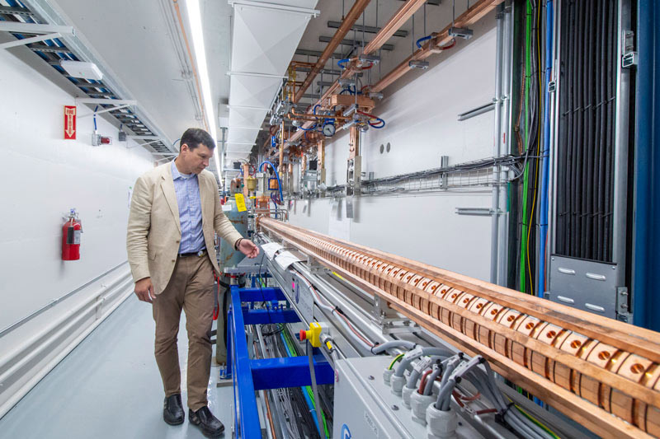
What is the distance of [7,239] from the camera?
2.11m

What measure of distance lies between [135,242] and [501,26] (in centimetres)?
237

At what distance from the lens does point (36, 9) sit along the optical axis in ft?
5.65

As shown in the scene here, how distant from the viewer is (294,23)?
2.17 meters

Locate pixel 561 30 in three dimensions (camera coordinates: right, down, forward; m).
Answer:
(1.11, -0.91, 1.64)

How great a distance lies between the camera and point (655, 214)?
50.1 inches

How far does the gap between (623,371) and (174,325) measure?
1.83 metres

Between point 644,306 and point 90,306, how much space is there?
4122mm

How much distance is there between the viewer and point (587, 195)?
1.48 m

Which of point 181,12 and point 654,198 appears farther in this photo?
point 181,12

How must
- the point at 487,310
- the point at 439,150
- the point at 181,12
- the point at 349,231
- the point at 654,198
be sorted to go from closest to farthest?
the point at 487,310, the point at 654,198, the point at 181,12, the point at 439,150, the point at 349,231

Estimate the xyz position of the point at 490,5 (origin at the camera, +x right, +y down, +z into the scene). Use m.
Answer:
(0.88, -1.18, 1.88)

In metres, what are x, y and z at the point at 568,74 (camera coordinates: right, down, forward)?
(1.11, -0.68, 1.59)

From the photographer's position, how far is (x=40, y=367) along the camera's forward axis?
96.3 inches

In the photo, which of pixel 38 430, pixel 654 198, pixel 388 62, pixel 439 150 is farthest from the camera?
pixel 388 62

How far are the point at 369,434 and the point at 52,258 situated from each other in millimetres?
3054

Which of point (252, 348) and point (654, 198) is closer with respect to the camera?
point (654, 198)

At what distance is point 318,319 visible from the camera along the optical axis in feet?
4.34

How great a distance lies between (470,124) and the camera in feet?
8.00

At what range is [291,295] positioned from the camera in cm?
183

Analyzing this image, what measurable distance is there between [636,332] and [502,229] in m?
1.56

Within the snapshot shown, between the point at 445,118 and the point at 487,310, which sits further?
the point at 445,118

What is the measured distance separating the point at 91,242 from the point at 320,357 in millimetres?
3102
